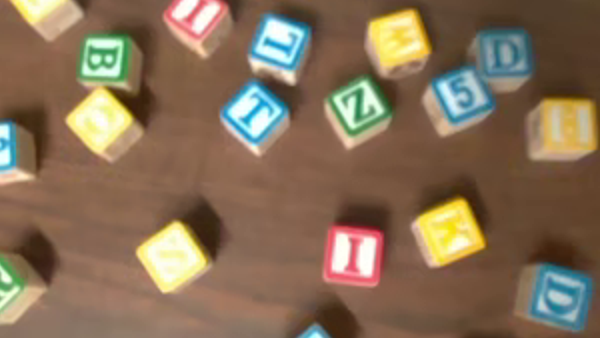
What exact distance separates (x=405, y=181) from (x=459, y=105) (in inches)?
2.29

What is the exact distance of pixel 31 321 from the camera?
1.298 ft

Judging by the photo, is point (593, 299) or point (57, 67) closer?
point (593, 299)

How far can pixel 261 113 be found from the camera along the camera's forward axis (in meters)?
0.38

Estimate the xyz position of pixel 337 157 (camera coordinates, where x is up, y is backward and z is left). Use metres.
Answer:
(0.008, -0.408, -0.024)

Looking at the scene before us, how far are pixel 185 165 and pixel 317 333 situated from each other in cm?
13.3

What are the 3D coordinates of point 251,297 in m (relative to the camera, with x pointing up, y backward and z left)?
(-0.077, -0.394, 0.029)

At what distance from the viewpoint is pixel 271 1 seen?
1.403ft

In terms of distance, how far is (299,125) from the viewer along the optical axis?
41.2 centimetres

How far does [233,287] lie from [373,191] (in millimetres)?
104

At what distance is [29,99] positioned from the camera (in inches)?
16.54

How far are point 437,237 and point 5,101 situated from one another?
11.24 inches

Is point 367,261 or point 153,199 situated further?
point 153,199

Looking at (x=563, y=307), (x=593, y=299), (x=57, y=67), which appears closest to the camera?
(x=563, y=307)

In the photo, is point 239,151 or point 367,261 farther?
point 239,151

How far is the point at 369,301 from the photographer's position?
1.287 feet

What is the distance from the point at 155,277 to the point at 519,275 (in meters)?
0.22

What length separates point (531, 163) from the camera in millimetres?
405

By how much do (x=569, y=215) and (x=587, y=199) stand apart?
16 mm

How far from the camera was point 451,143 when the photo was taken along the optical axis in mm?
408

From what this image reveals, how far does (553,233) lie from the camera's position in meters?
0.40

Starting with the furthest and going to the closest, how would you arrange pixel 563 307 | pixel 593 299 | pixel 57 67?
1. pixel 57 67
2. pixel 593 299
3. pixel 563 307

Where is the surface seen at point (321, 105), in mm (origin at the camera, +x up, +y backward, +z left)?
(41, -415, -14)
